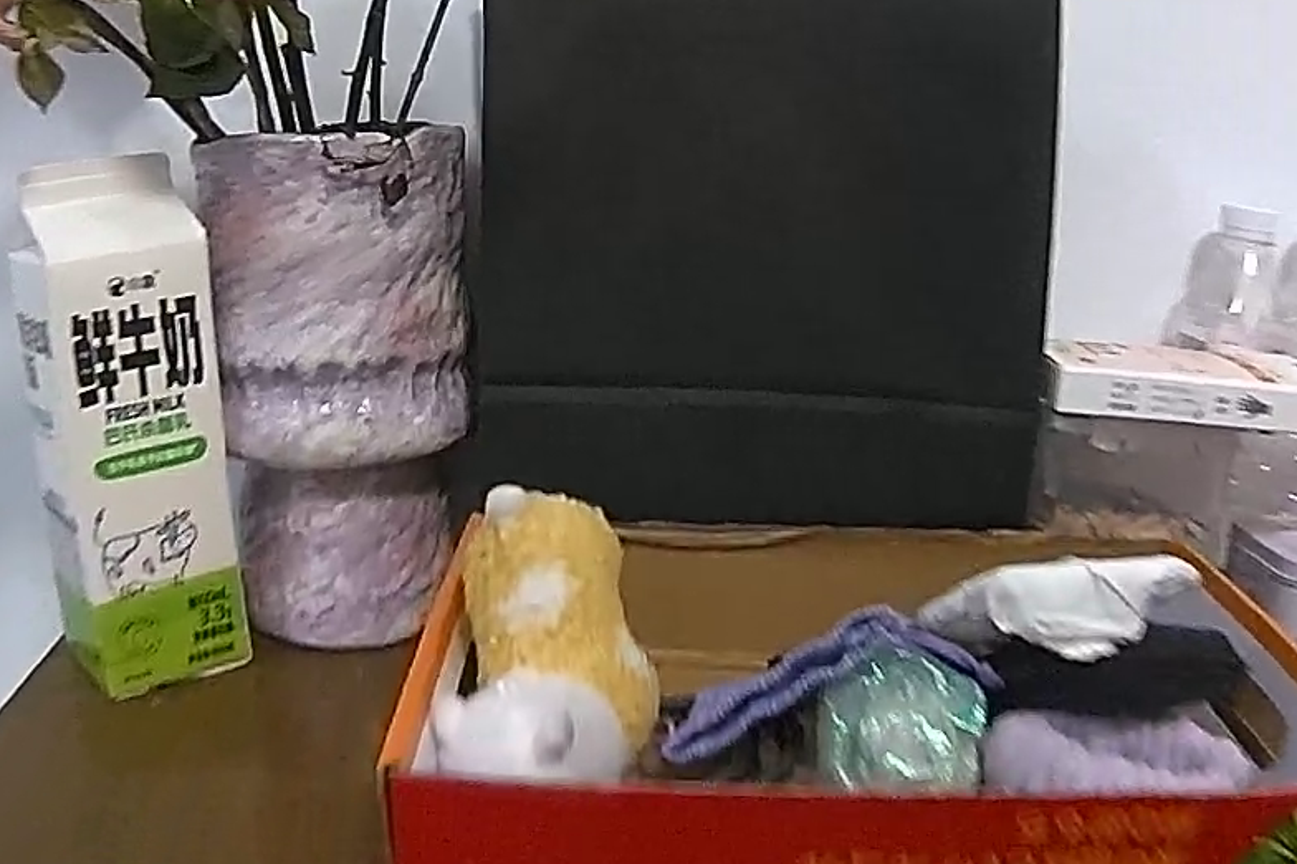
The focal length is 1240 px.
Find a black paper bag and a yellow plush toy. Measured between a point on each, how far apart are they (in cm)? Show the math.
Black paper bag: at (768, 204), depth ≈ 50.1 cm
Yellow plush toy: at (564, 704), depth ≈ 38.4 cm
Gap in the image plane ≈ 22.0 cm
Depth gap = 50.1 - 38.4 = 11.7 cm
Distance = √(gap in the image plane² + depth gap²) = √(22.0² + 11.7²) = 24.9 cm
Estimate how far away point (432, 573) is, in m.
0.59
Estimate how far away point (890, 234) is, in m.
0.50
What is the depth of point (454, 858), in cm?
34.5
